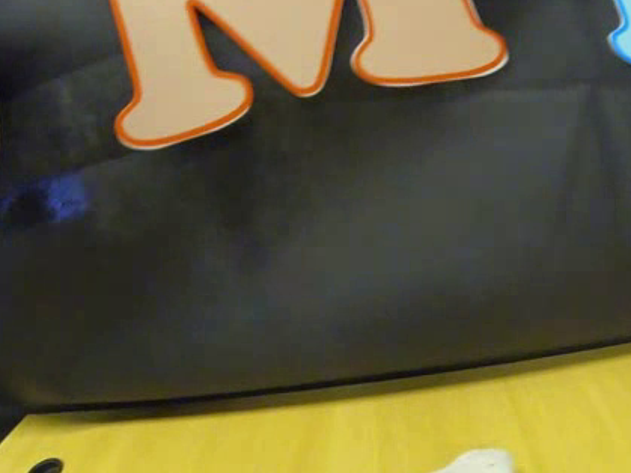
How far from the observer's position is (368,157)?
409 mm

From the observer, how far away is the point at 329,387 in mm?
535

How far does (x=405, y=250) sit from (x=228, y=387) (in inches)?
10.18

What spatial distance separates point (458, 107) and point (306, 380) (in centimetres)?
34.3

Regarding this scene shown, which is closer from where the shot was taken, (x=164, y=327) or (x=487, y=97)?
(x=487, y=97)

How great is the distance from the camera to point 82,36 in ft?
1.222

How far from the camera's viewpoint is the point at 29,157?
0.408m

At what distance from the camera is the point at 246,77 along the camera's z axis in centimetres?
39.0

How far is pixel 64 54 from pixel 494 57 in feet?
1.234

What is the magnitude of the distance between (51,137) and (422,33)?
1.123ft

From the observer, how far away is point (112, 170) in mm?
415

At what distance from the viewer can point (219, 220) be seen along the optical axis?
431 mm

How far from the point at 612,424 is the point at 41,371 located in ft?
2.071

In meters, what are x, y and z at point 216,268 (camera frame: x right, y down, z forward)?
(-0.093, 0.033, 0.447)

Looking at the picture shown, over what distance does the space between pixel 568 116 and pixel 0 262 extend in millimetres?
587

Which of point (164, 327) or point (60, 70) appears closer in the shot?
point (60, 70)

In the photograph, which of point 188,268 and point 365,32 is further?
point 188,268

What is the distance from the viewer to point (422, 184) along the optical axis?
1.356ft

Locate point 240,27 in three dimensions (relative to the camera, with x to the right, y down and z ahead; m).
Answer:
(-0.060, -0.207, 0.376)

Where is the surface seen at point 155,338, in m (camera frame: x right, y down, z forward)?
(-0.168, 0.116, 0.477)

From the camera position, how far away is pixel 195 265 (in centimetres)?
44.6
